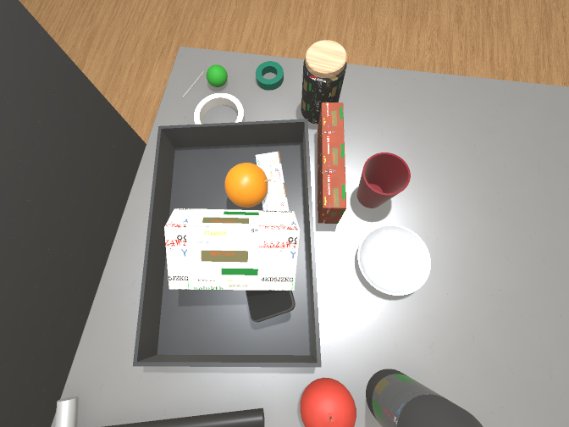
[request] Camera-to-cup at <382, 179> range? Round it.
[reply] 56 cm
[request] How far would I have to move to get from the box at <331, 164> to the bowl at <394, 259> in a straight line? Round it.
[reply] 19 cm
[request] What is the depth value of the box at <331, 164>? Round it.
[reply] 50 cm
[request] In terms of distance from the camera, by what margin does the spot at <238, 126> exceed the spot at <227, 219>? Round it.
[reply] 11 cm
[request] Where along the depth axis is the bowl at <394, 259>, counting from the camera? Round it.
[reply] 55 cm
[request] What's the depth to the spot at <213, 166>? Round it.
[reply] 60 cm
